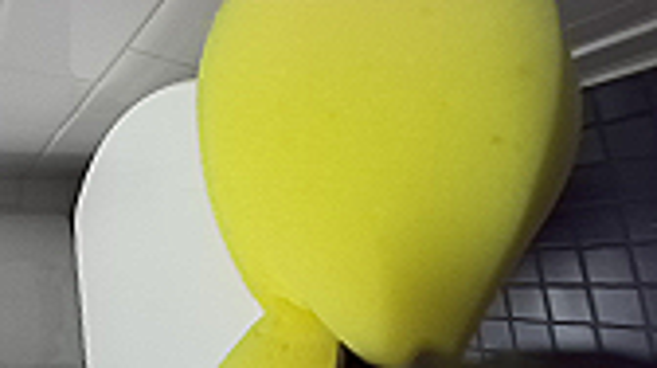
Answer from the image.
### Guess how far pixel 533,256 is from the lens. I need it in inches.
18.4

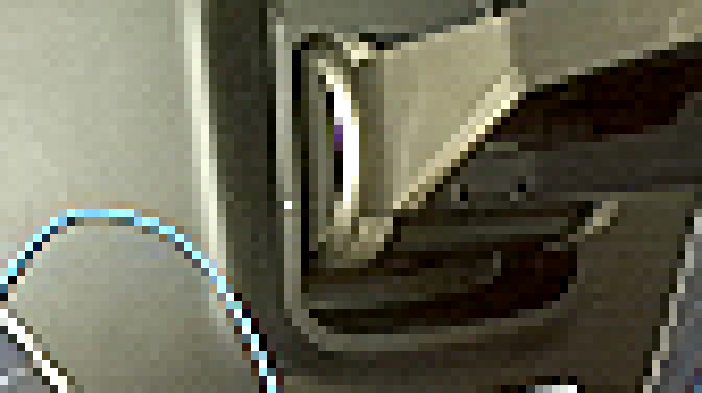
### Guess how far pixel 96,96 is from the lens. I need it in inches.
15.2

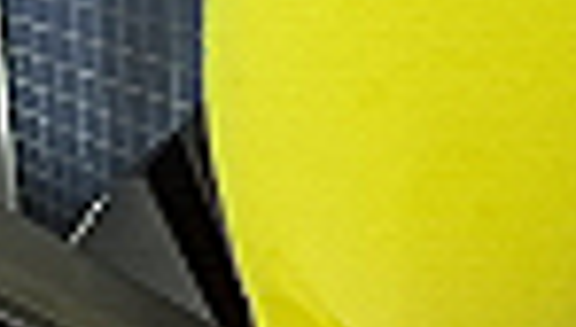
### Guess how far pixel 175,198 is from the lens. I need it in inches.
21.2

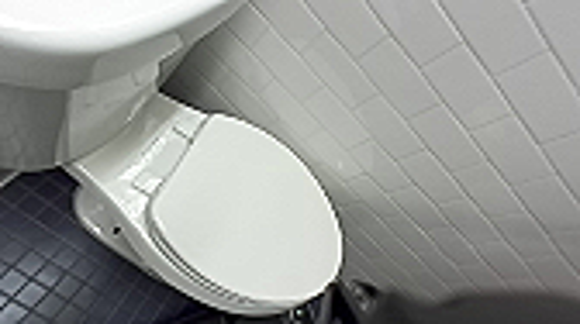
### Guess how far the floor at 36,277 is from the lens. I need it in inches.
28.8

